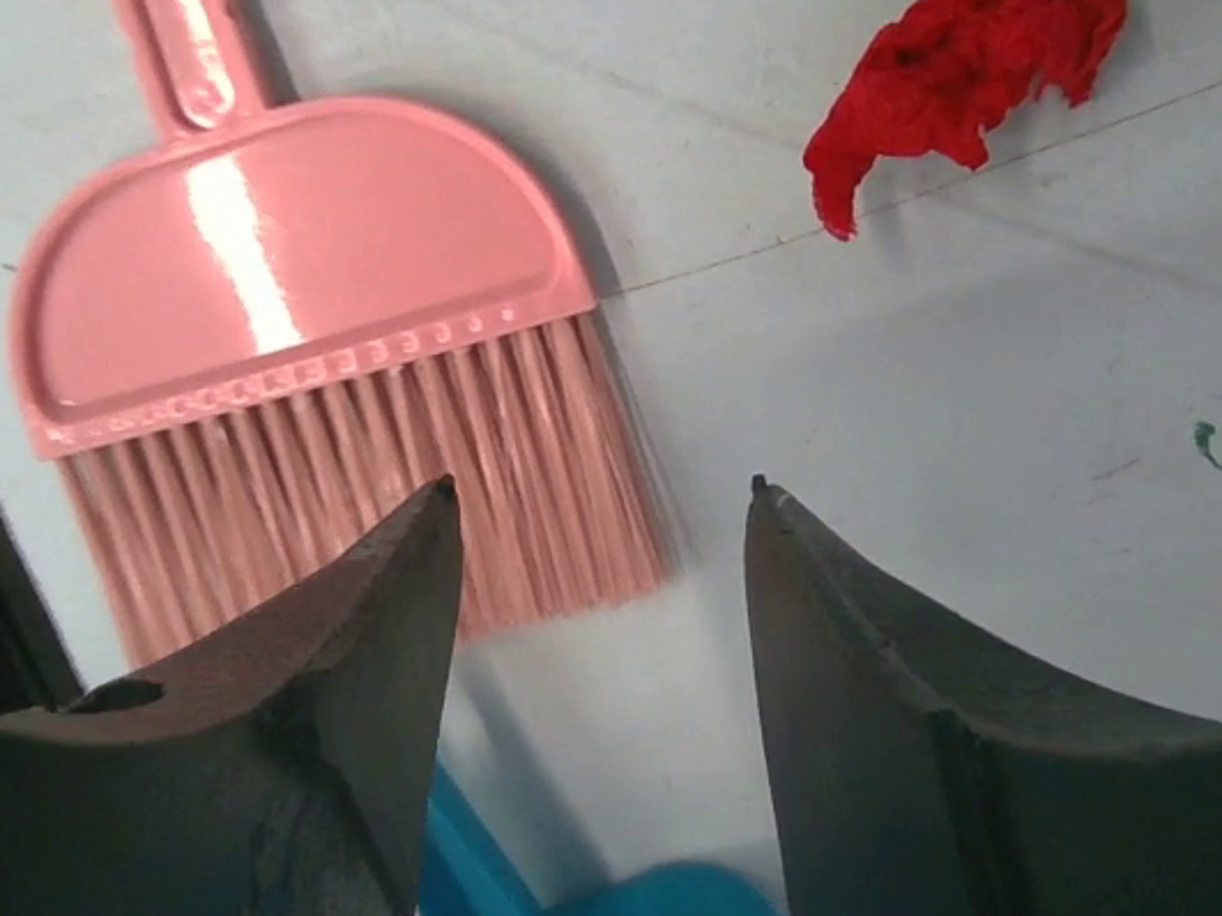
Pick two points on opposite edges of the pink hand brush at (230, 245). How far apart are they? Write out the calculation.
Physical span ≈ 10.8 cm
Opposite edges: (12, 300), (525, 172)
Apparent span = √((525 - 12)² + (300 - 172)²) = 529 px
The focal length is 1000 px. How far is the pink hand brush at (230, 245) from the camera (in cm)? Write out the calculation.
Depth = focal length · physical span / apparent span = 1000 · 10.8 / 529 = 20.4 cm
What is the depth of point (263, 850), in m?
0.063
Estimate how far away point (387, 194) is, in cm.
19.3
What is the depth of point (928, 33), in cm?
17.1
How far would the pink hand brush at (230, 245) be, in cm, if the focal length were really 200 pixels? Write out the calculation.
Depth = focal length · physical span / apparent span = 200 · 10.8 / 529 = 4.1 cm
